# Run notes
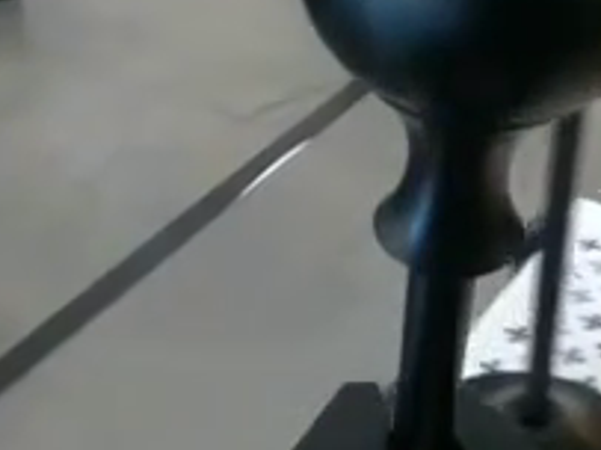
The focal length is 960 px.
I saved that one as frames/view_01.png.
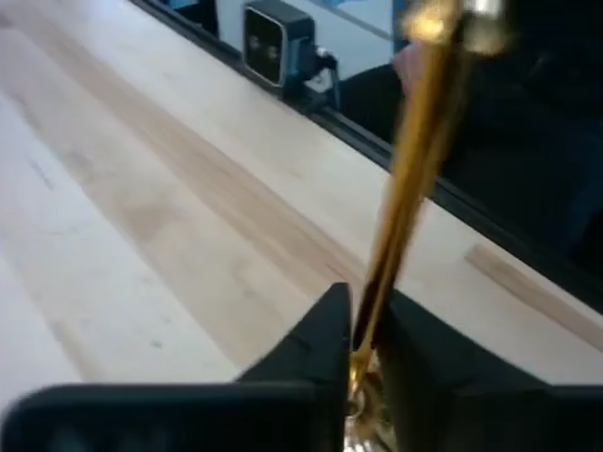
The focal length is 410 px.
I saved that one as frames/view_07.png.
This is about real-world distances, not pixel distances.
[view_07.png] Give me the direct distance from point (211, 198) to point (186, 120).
My estimate is 0.08 m.
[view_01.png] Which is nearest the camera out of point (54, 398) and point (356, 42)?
Point (356, 42) is the nearer one.
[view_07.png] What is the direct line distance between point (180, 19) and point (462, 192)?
I get 0.32 m.
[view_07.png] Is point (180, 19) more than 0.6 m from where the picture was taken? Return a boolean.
false
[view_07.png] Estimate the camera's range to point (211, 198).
0.26 m, roughly.
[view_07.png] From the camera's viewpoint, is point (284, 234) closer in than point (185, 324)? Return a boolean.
false
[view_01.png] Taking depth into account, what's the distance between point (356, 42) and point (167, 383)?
About 1.59 m apart.
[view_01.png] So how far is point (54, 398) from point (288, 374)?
About 0.40 m, straight-line.
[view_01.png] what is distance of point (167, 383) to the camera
Roughly 1.62 m from the viewpoint.
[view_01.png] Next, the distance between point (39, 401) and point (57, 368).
Around 0.07 m.
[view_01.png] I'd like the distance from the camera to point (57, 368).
1.68 m, roughly.
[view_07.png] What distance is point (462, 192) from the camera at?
About 0.28 m.
